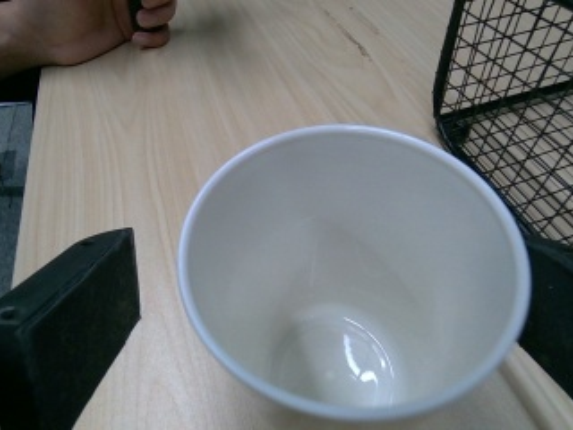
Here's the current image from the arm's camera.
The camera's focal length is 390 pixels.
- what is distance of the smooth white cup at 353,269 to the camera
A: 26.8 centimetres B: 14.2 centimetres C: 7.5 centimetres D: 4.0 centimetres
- B
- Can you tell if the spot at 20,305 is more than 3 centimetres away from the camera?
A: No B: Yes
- B
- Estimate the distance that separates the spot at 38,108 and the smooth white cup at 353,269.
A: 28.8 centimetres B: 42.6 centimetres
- A
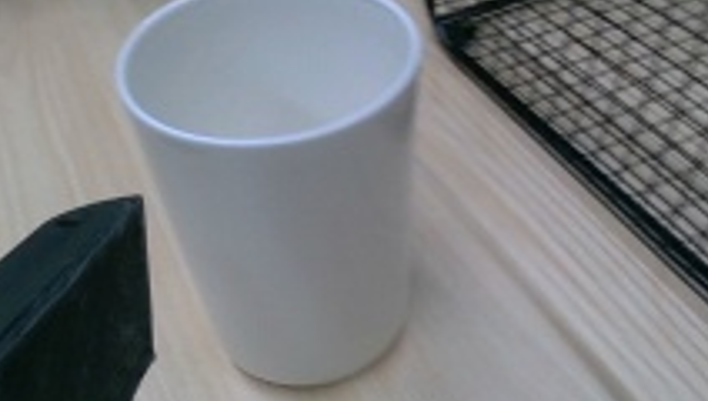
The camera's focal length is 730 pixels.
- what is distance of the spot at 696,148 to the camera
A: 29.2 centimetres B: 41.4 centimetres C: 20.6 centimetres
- A
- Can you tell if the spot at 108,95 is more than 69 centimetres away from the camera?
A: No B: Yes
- A
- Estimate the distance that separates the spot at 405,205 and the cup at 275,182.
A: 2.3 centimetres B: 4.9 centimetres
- B
